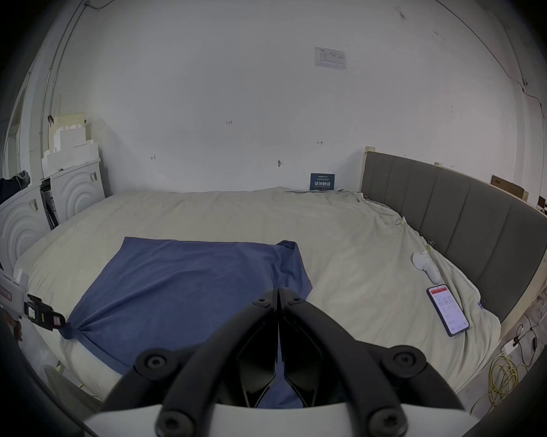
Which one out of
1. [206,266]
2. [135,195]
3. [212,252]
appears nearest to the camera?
[206,266]

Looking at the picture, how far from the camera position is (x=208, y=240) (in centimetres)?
57.5

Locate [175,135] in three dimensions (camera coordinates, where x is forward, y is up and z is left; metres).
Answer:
(1.053, 0.589, 0.718)

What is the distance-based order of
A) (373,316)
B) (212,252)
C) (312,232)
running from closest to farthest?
1. (373,316)
2. (212,252)
3. (312,232)

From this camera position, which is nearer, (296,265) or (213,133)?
(296,265)

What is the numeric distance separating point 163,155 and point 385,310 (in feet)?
4.946

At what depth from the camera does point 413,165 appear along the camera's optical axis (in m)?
0.571

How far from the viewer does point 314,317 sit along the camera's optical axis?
7.1 centimetres

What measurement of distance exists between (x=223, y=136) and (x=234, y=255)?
2.970ft

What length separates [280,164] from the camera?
1.151m

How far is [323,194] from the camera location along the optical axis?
1058 millimetres

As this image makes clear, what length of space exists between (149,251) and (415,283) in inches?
32.17

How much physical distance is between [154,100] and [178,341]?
4.877 ft

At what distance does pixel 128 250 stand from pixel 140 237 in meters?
0.095

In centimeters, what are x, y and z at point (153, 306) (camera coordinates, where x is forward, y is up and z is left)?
(31.6, -20.7, 28.2)

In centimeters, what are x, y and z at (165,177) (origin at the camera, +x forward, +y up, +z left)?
(117.7, 31.2, 84.4)

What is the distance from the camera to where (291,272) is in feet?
1.389

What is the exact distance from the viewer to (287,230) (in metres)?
0.642

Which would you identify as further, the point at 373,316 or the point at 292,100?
the point at 292,100

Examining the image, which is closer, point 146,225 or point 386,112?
point 146,225

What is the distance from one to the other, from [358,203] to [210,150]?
1001mm

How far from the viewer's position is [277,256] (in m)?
0.469

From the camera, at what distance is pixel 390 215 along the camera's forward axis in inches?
26.92
